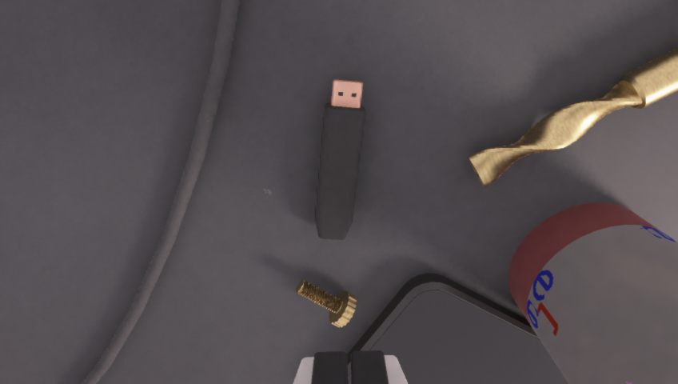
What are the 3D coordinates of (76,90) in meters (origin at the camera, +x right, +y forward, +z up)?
(-0.072, 0.116, 0.028)

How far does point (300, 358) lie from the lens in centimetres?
16.3

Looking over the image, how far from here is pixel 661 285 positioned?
4.10 inches

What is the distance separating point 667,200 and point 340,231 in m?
0.111

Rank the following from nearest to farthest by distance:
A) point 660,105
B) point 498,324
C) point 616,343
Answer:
point 616,343 < point 660,105 < point 498,324

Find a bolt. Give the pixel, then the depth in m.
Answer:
[336, 305], 0.144 m

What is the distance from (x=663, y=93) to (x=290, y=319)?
0.442ft

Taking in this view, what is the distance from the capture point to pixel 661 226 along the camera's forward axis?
0.147 m

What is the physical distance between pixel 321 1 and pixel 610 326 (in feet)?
0.360

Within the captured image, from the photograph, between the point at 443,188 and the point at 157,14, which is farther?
the point at 443,188

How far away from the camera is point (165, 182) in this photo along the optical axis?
0.129m

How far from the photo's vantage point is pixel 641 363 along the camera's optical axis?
0.312ft

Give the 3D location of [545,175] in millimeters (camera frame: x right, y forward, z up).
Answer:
(66, 136, 5)

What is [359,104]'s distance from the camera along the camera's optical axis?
11.7cm

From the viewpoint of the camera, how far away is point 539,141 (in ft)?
0.397

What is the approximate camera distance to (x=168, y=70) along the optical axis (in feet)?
0.377

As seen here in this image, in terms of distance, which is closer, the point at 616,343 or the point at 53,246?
the point at 616,343

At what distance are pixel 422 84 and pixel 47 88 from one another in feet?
0.338
